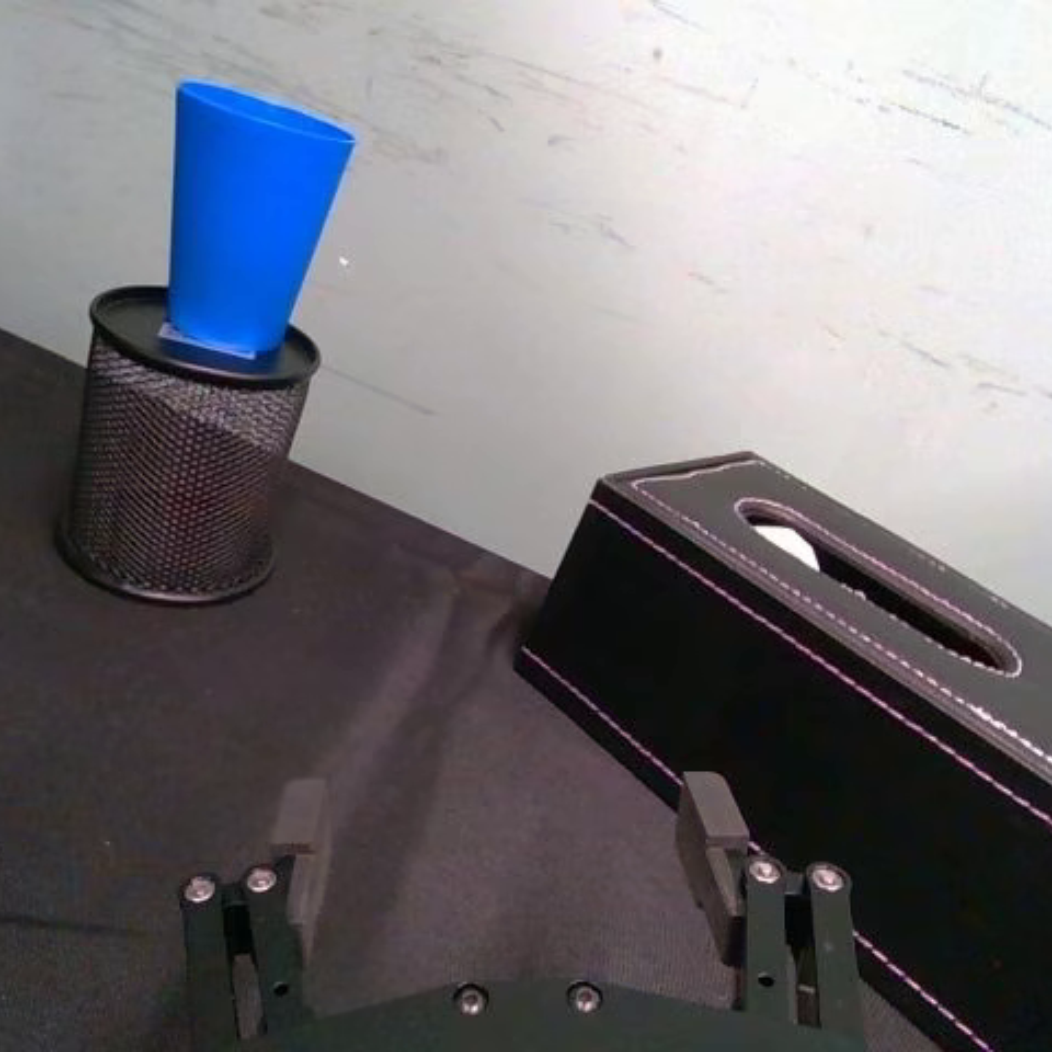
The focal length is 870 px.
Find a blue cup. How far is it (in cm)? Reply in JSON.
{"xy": [259, 165], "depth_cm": 28.1}
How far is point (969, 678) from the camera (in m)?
0.281
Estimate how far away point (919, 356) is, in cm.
57.5
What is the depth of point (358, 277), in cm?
69.3
